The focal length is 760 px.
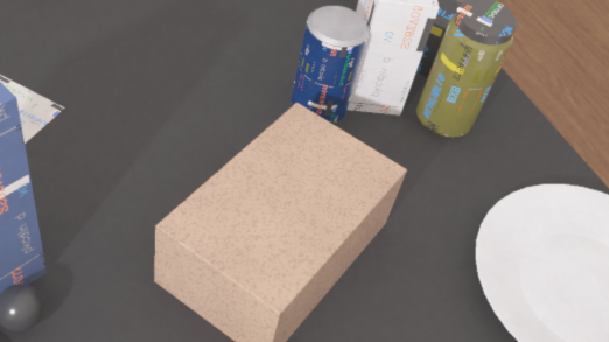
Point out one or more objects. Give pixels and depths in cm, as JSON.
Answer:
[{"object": "ball", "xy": [19, 307], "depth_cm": 61.4}]

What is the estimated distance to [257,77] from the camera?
898mm

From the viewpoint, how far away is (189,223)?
0.64m

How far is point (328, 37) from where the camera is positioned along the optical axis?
2.535 feet

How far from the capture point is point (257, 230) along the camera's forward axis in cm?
64.3

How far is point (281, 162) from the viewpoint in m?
0.70

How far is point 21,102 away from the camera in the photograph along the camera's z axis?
31.95 inches
